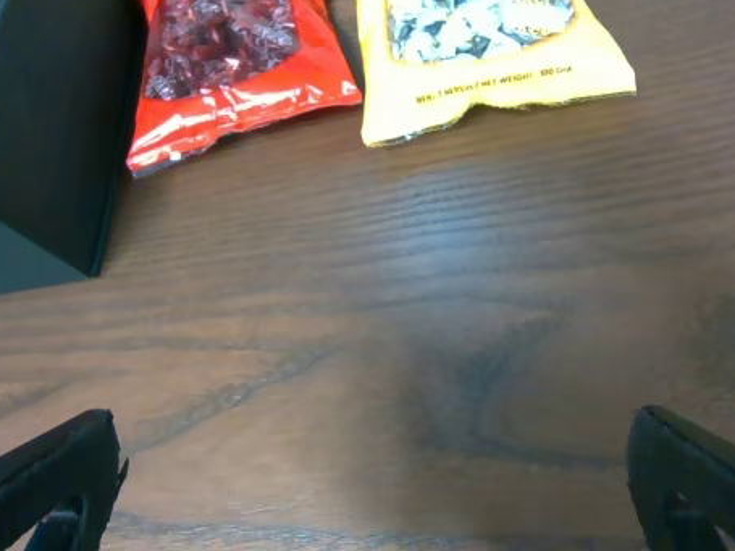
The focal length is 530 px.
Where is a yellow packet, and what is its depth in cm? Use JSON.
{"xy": [478, 36], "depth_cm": 22.2}
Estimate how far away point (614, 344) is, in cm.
17.5
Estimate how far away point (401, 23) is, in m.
0.237
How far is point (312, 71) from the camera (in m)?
0.232
